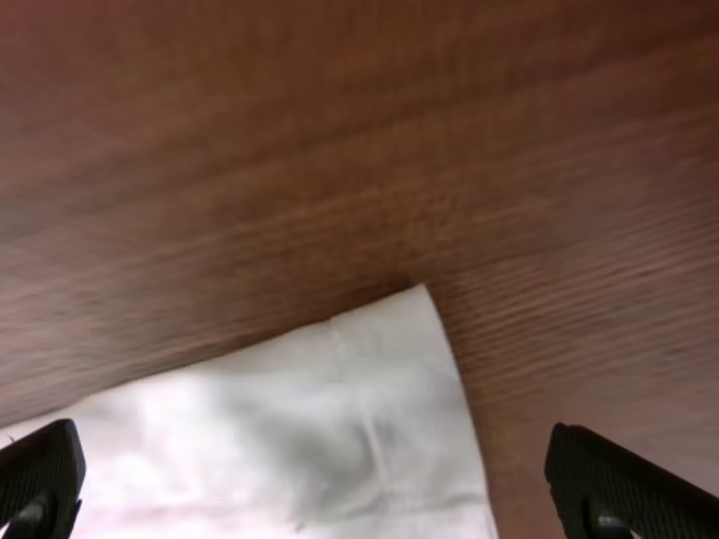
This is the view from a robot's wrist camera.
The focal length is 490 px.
Along the viewing direction, how far away is the point at x=577, y=102? Measure in cm. A rough figure will do. Don't use digits. twelve centimetres
For this image, determine the depth of the point at x=569, y=57. Measure in cm. A rough figure will do. Don't use digits. twelve centimetres
What distance separates the point at x=569, y=57 from the point at x=492, y=376? Measure in cm. A rough figure will do. Don't use digits. eight centimetres
How far does the camera sit from the point at x=492, y=376? Measure in cm. A rough figure will do. Don't use digits. thirteen centimetres
Could you estimate how far the point at x=220, y=404 is from the camera? Measure in cm. A rough figure will do. Don't use digits. thirteen centimetres
I'd like the distance from the camera to the point at x=101, y=129. Measure in cm. A rough figure will do. Don't use digits. twelve centimetres
